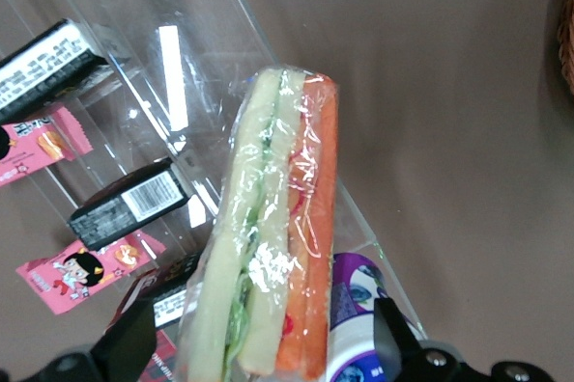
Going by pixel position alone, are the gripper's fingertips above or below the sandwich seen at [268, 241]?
below
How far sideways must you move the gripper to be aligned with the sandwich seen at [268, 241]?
right: 0.1 cm
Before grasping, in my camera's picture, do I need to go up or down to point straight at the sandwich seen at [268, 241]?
up
